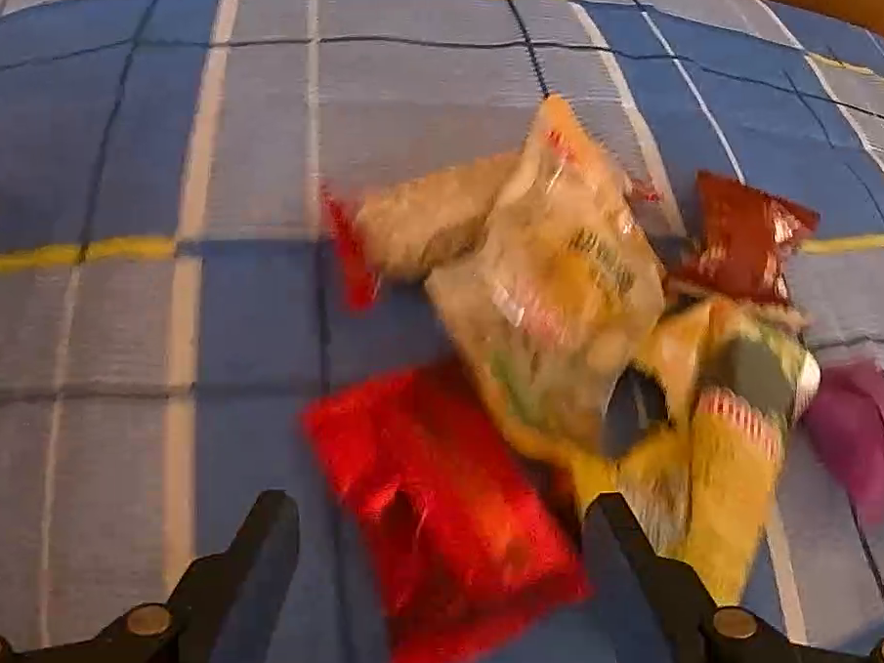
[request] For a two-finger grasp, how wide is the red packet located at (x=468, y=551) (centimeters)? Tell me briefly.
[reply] Best guess: 4.1 cm.
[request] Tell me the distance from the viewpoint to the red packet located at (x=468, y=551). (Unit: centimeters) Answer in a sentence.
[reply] It's about 13.2 cm away.
